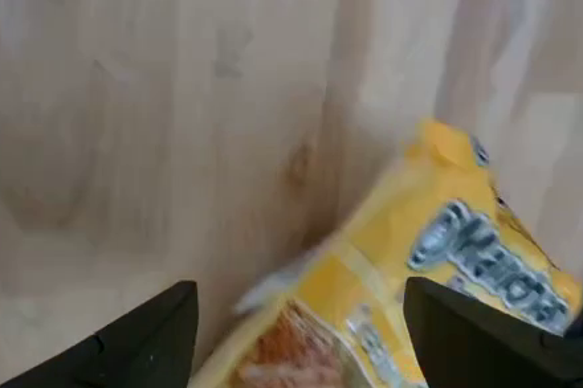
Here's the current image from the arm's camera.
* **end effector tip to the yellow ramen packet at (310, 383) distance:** 29 millimeters
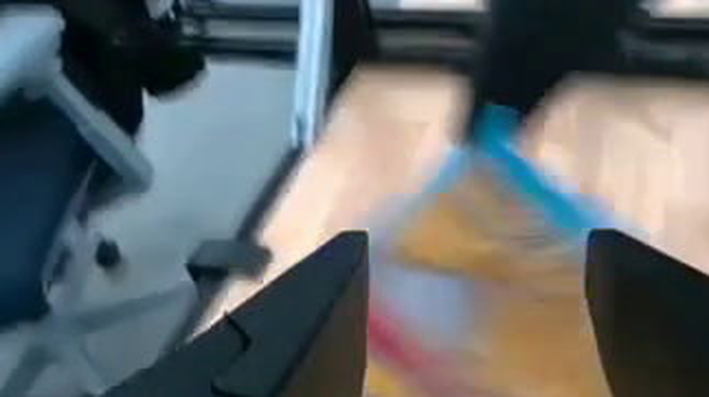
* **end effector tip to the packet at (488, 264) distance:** 34 millimeters
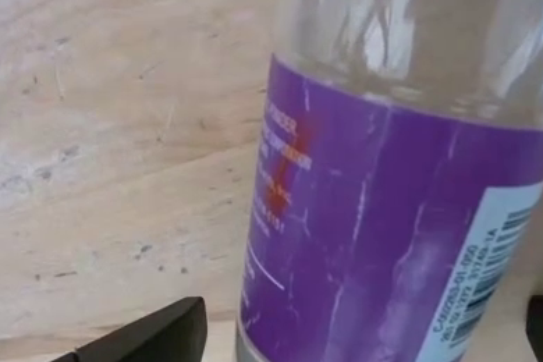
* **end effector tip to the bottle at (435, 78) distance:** 65 millimeters
